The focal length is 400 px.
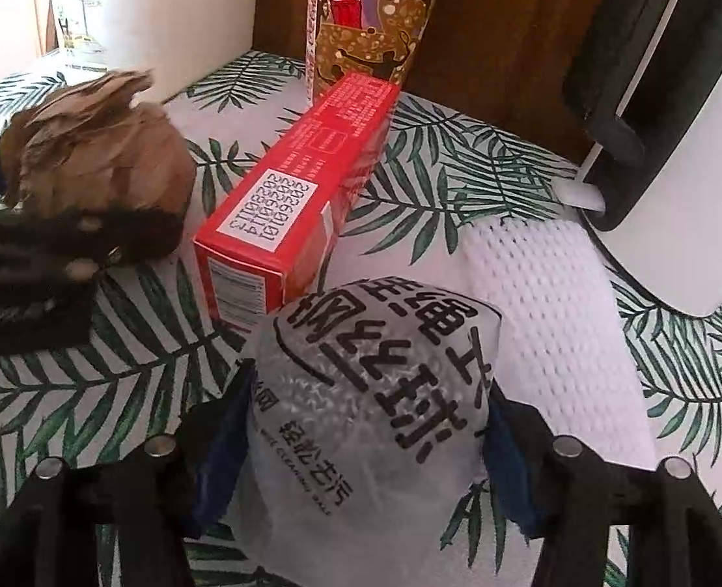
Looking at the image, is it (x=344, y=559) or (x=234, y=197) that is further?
(x=234, y=197)

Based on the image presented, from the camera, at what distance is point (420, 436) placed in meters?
0.075

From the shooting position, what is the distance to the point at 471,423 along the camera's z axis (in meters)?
0.080

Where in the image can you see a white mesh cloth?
[534,281]

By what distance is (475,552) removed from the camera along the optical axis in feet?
0.338

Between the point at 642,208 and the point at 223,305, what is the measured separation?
0.202 meters

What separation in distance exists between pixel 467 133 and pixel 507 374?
175 millimetres

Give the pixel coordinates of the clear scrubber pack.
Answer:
(371, 424)

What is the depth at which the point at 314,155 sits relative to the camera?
13.7cm

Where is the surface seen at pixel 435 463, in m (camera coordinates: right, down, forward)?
(0.015, 0.033, 0.072)

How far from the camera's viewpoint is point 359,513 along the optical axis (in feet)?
0.216

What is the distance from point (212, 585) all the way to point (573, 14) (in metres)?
0.341

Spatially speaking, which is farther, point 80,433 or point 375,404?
point 80,433

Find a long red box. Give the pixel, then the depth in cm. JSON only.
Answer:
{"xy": [299, 202], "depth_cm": 12.1}

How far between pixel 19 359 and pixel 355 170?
0.490 ft

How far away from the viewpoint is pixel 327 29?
18.3cm

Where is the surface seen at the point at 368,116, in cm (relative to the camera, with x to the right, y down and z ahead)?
(0.3, -7.5, 16.0)

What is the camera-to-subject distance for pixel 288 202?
0.392 ft

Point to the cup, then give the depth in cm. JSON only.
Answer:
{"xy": [371, 7], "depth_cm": 16.5}

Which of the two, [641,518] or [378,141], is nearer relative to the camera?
[641,518]

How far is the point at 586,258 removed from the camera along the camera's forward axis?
0.528 ft
